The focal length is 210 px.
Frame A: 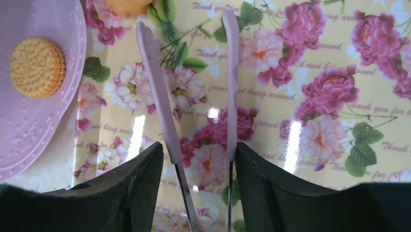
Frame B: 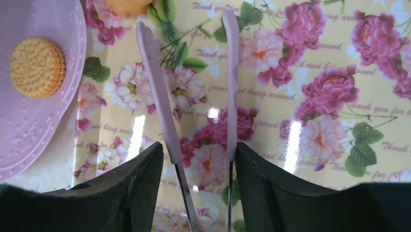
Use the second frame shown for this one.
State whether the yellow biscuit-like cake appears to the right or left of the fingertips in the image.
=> Left
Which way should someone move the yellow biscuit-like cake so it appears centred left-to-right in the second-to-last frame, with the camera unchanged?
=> Right
